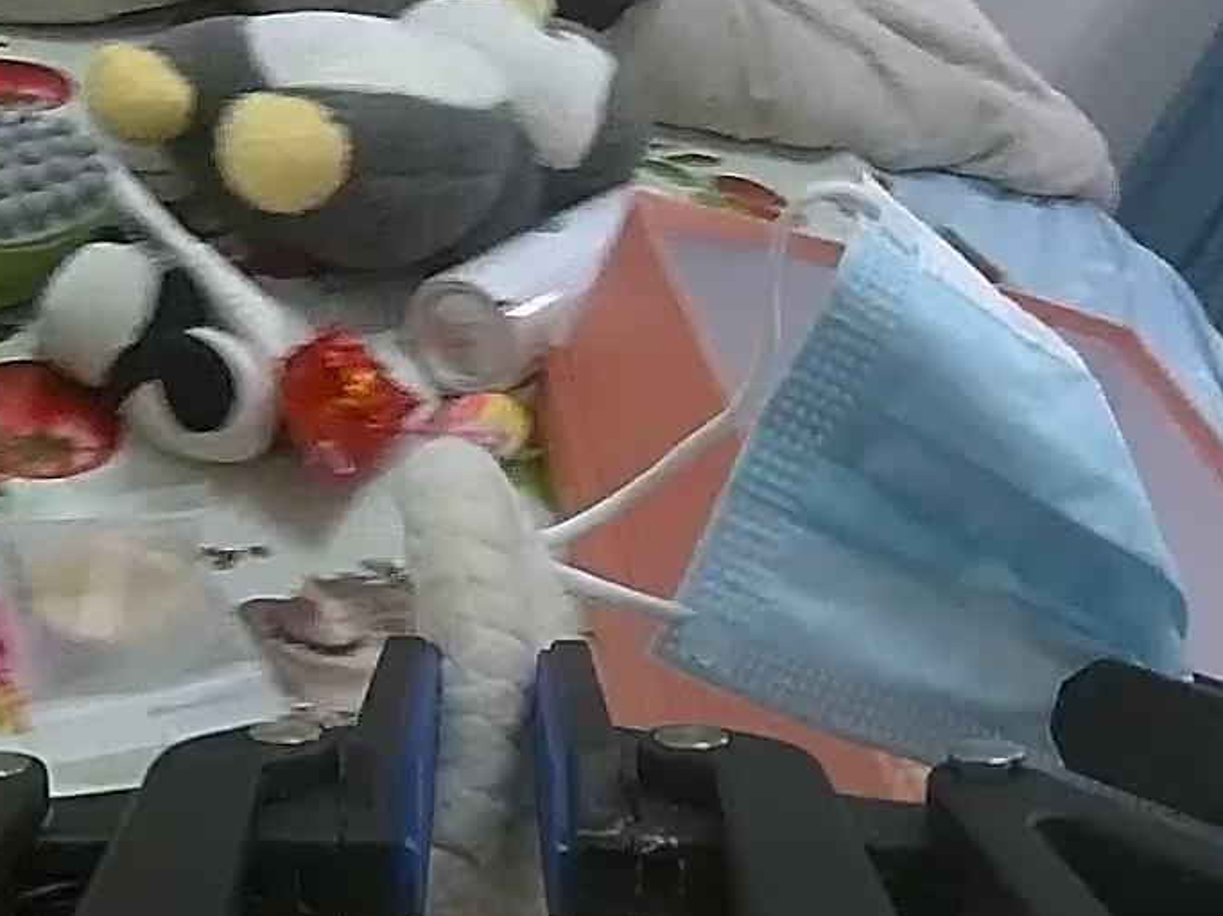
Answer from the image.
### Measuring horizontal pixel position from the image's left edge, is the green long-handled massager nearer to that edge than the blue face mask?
yes

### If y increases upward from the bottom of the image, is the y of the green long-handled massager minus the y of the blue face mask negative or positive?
positive

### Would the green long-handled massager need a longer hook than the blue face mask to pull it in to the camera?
yes

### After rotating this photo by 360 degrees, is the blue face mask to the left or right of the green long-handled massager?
right

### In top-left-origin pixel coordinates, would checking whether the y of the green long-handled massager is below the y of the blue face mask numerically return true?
yes

